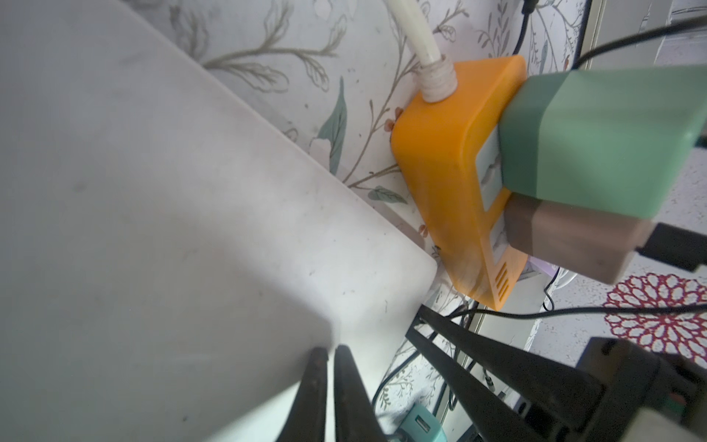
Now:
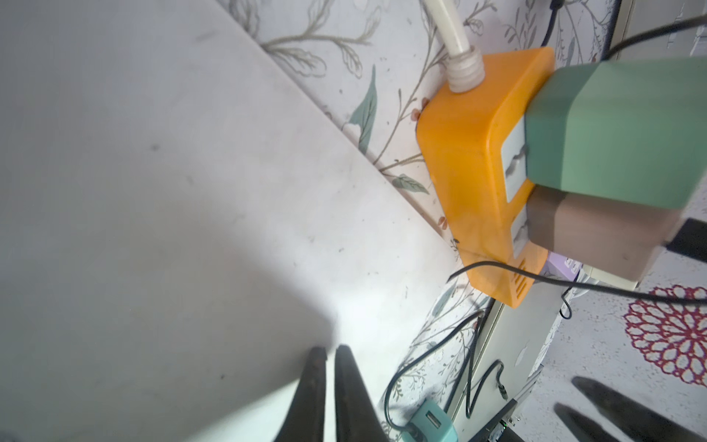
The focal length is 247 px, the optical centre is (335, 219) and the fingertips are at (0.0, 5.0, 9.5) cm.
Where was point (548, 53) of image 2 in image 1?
[519, 62]
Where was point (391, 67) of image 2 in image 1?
[360, 78]
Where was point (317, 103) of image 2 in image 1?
[278, 122]
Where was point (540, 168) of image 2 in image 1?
[516, 177]
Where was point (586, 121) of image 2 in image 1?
[559, 131]
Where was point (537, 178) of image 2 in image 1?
[512, 186]
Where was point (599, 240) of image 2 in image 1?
[574, 246]
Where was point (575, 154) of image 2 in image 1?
[549, 164]
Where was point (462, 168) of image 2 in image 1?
[438, 179]
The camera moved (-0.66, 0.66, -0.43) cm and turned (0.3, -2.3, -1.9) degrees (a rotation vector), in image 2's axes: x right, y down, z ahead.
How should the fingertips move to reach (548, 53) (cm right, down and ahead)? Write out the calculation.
In image 1: (519, 62)
Lens distortion: small, but non-square pixels can throw off triangulation
Estimated depth ≈ 9.1 cm
Right of the camera ≈ 7.9 cm
Down from the camera ≈ -5.7 cm
Offset = (right, down, depth) − fingertips = (7.9, -5.7, 9.1) − (0.0, 5.0, 9.5) = (7.9, -10.7, -0.4) cm
Is that point where the fingertips would close? no
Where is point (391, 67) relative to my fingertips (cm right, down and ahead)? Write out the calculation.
In image 1: (360, 78)
Lens distortion: small
With the camera's turn undone = (360, 78) rotated by (-0.3, 2.3, 1.9) degrees = (375, 80)
Disparity in x = 375 − 391 = -16 px
Pixels from centre = 375 − 335 = 40 px
Depth = (focal length × move right − pixels from centre × move ahead) ÷ disparity = (247 × (-0.66) − 40 × (-0.43)) ÷ (-16) = (-163.02 − (-17.2)) ÷ (-16) = -145.82 ÷ (-16) = 9.1 cm
Right of the camera ≈ 2.1 cm
Down from the camera ≈ -5.3 cm
Offset = (right, down, depth) − fingertips = (2.1, -5.3, 9.1) − (0.0, 5.0, 9.5) = (2.1, -10.3, -0.4) cm
Is that point where the fingertips would close? no
